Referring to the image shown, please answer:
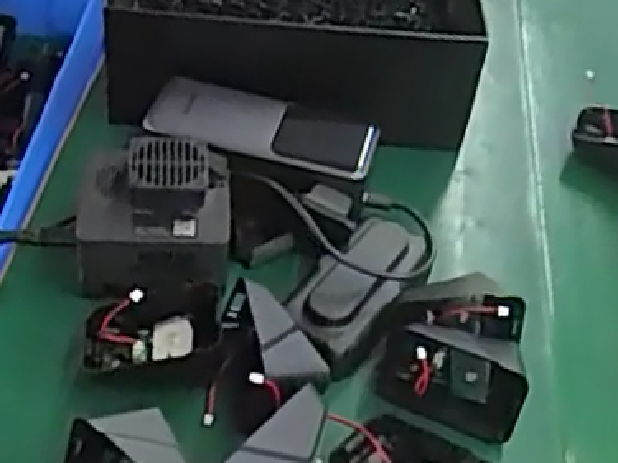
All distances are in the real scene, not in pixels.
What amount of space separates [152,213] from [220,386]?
96 mm

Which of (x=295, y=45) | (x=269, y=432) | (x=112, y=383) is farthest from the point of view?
(x=295, y=45)

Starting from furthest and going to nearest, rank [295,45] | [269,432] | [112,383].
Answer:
[295,45], [112,383], [269,432]

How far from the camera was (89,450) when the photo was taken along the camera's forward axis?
0.440 metres

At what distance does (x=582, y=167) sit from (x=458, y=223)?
129 mm

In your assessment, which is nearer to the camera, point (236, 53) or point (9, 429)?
point (9, 429)

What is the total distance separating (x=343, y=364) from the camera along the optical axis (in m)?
0.503

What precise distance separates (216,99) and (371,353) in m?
0.176

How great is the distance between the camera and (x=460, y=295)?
1.674ft

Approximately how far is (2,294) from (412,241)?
0.739ft

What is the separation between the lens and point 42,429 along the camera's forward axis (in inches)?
18.42

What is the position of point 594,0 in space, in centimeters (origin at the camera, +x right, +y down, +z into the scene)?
(37.4, -30.2, 129.0)

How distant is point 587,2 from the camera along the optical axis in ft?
4.265

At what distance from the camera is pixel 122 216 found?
516 mm

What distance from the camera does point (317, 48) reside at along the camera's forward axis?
2.018 ft

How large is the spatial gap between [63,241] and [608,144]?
0.368 m

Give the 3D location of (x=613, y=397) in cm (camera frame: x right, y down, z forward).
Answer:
(17.0, 9.3, 55.2)

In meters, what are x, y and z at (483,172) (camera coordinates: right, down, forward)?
(0.114, -0.039, 0.643)

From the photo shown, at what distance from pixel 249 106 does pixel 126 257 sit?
4.82 inches

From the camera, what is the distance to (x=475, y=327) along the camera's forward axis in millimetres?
508

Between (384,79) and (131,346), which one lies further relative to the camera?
(384,79)

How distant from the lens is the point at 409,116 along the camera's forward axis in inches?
25.52
